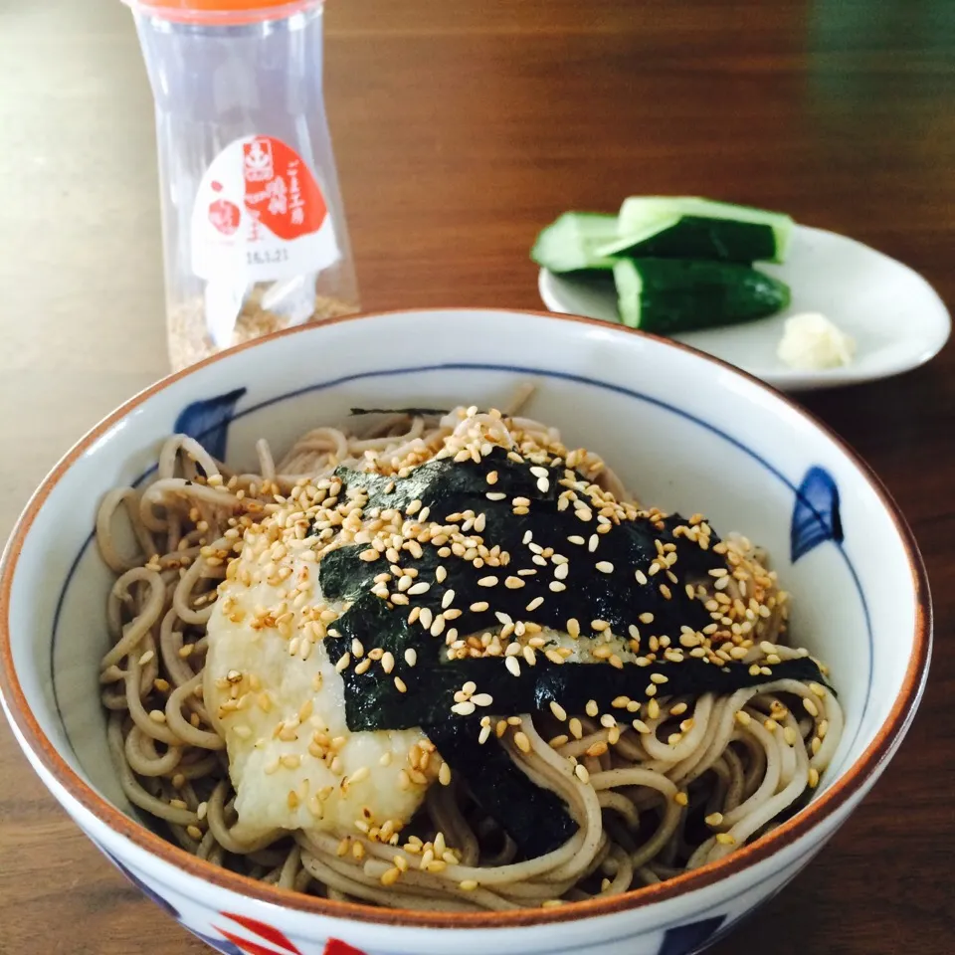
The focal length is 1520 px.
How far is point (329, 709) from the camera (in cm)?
28.6
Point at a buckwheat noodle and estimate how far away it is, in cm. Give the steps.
Pixel: (478, 867)
Opposite edges: (108, 617), (777, 820)
Size in pixels = √((777 - 108)² + (820 - 617)²) = 699 px
True size ≈ 13.5 cm
Depth = focal length · true size / size in pixels = 1520 · 13.5 / 699 = 29.4 cm
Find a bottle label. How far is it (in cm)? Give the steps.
Pixel: (260, 216)
Opposite edges: (230, 144), (286, 276)
Size in pixels = √((286 - 230)² + (276 - 144)²) = 143 px
True size ≈ 3.5 cm
Depth = focal length · true size / size in pixels = 1520 · 3.5 / 143 = 37.2 cm
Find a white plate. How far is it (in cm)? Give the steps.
Pixel: (816, 286)
Opposite edges: (544, 303), (950, 318)
Size in pixels = √((950 - 544)² + (318 - 303)²) = 406 px
True size ≈ 11.7 cm
Depth = focal length · true size / size in pixels = 1520 · 11.7 / 406 = 43.8 cm
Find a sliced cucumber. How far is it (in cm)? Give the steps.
Pixel: (697, 230)
Opposite edges: (594, 250), (791, 234)
Size in pixels = √((791 - 594)² + (250 - 234)²) = 198 px
True size ≈ 5.9 cm
Depth = focal length · true size / size in pixels = 1520 · 5.9 / 198 = 45.3 cm
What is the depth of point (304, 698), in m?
0.289
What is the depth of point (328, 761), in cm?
28.0
